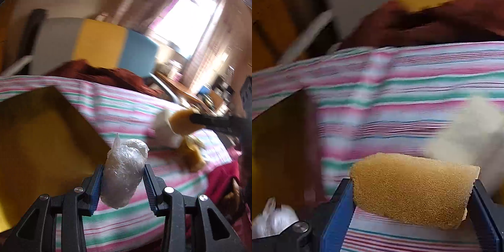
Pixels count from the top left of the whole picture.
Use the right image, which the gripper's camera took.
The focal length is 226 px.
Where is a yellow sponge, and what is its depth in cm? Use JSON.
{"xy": [411, 190], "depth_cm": 12.1}
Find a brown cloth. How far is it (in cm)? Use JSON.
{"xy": [466, 21], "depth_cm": 51.1}
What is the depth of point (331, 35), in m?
1.124
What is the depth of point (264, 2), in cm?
105.9
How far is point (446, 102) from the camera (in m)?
0.369
